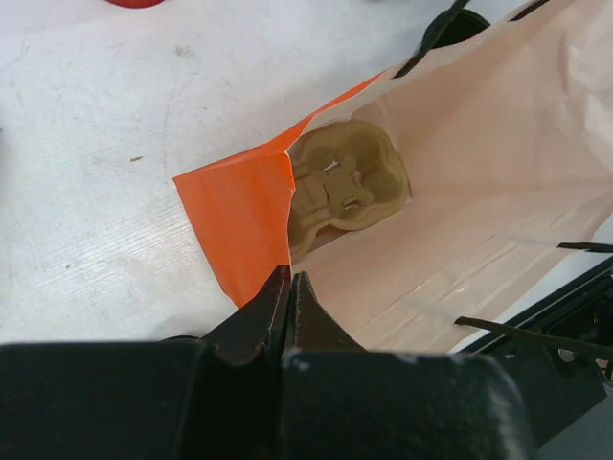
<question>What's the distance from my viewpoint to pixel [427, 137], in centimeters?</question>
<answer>Its depth is about 35.9 centimeters.</answer>
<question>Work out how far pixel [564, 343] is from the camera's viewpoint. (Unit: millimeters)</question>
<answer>Roughly 484 millimeters from the viewpoint.</answer>
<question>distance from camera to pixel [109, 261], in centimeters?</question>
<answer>Maybe 36.6 centimeters.</answer>
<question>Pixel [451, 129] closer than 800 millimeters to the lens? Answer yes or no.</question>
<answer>yes</answer>
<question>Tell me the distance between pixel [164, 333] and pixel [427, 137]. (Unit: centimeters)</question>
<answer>Just about 32.0 centimeters.</answer>
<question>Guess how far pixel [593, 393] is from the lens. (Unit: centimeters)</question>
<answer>It's roughly 48.9 centimeters from the lens.</answer>
